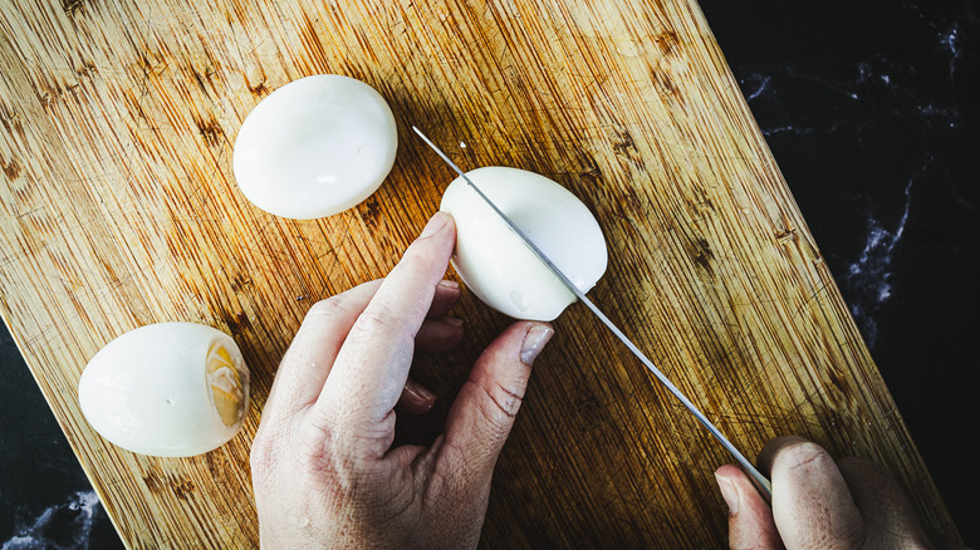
- Would you mind estimating how wide the whole peeled egg near (166, 389) is? (in mm)
- Roughly 42 mm.
- How far does the camera sit from the knife? (in mm)
- 204 mm, roughly.
- The egg yolk near (225, 384): how long? (in mm)
- 27 mm end to end.
